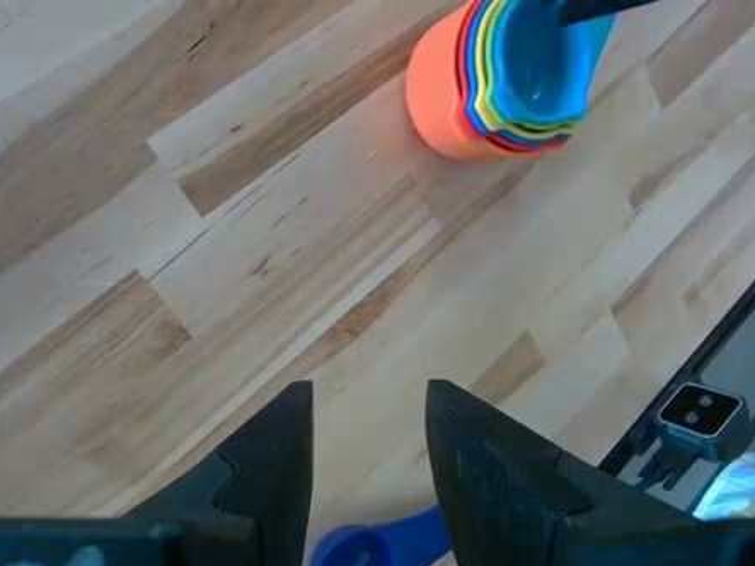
To line the gripper up with the purple cup at x=372, y=549 in its own frame, it must move 18.3 cm down.
Along the camera's viewing axis, the purple cup at x=372, y=549 is 31.8 cm out.
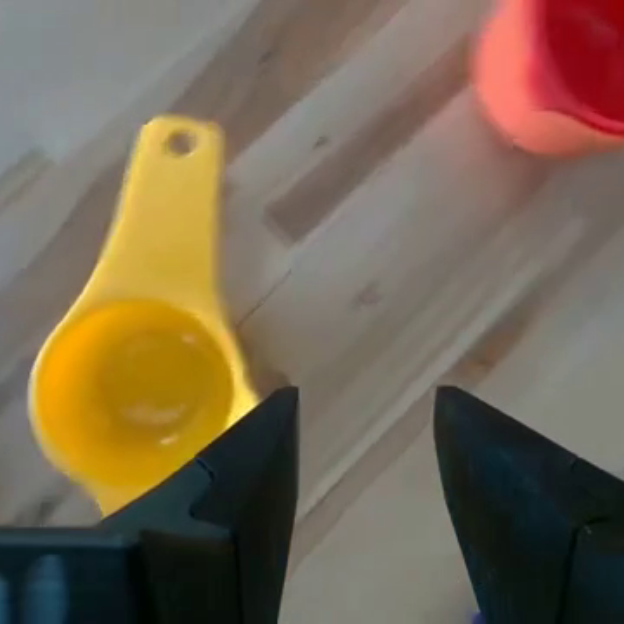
Along the camera's viewing axis, the yellow cup at x=139, y=382 is 22.4 cm out.
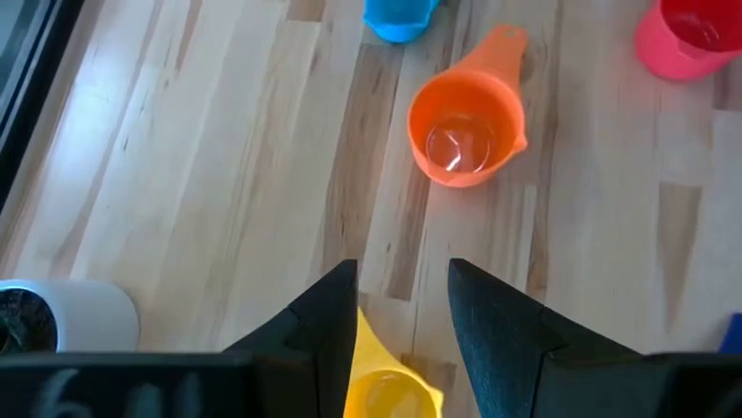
Along the camera's viewing axis, the yellow cup at x=388, y=388 is 28.2 cm out.
